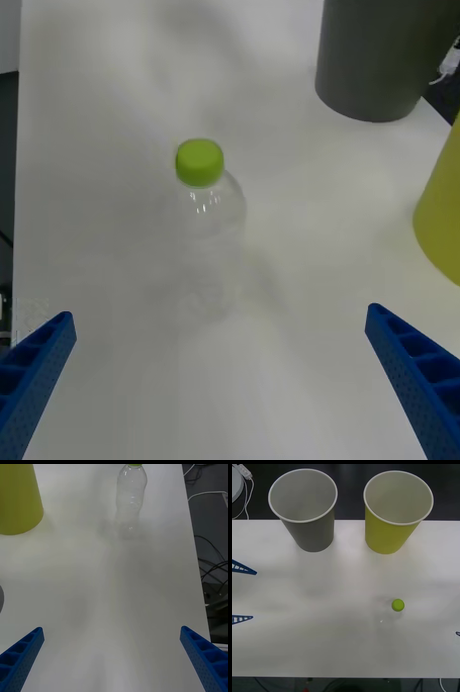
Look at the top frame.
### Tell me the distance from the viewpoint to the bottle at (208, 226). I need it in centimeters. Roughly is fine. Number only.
27

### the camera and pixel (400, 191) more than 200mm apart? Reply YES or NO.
YES

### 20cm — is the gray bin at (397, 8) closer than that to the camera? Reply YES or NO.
NO

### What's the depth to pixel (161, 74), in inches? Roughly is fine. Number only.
25

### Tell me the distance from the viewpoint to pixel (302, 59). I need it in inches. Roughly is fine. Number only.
26

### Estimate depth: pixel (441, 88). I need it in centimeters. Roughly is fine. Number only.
184

